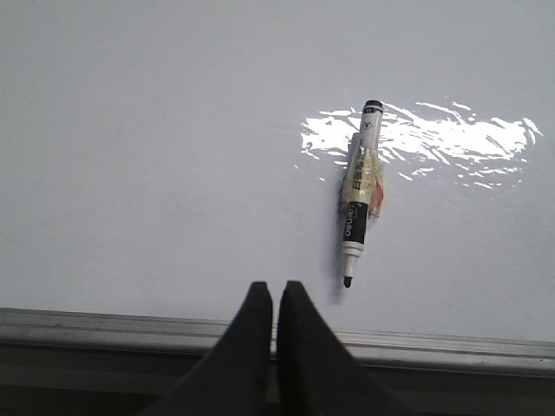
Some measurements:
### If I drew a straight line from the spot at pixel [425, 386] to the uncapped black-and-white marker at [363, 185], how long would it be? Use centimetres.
About 13 centimetres, straight-line.

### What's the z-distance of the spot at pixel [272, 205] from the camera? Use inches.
Roughly 12 inches from the viewpoint.

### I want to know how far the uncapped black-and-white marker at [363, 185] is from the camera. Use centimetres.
Looks like 29 centimetres.

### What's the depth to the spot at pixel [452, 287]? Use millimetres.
Maybe 297 millimetres.

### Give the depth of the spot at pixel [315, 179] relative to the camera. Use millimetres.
Approximately 321 millimetres.

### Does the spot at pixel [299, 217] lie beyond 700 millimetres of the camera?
No

